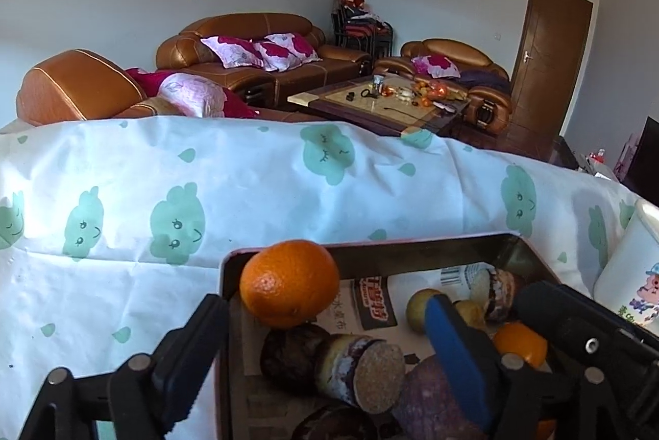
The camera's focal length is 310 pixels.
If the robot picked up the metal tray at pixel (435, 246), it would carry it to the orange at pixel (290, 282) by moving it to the left in the frame.
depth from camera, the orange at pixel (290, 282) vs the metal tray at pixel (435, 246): closer
